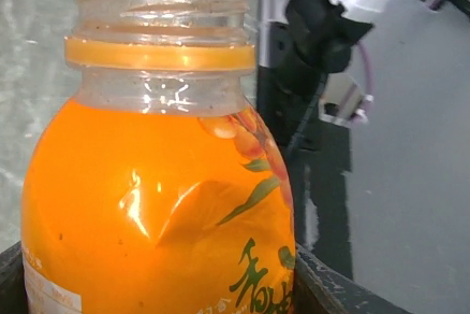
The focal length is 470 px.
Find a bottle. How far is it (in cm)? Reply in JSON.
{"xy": [159, 225], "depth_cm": 8.9}
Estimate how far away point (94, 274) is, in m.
0.090
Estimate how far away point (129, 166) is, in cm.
9.2
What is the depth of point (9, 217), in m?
0.450
